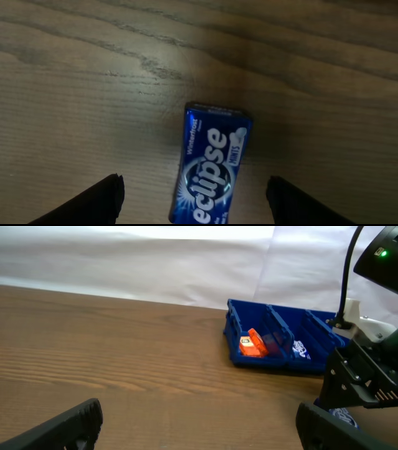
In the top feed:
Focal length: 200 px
[request] Is the gap between the fingertips and the blue packet located at 214,162 smaller than 1.4 inches? (Y/N)
[reply] Y
